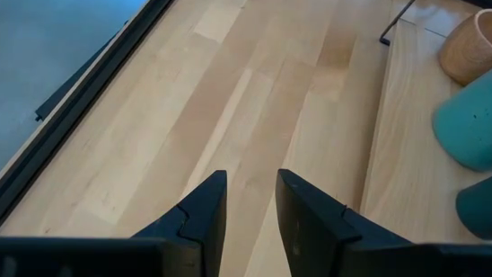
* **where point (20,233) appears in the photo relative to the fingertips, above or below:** below
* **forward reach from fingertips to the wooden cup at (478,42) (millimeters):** 277
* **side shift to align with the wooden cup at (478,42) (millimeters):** right by 301
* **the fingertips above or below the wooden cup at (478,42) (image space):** below
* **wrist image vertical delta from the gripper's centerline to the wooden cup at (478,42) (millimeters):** up by 37
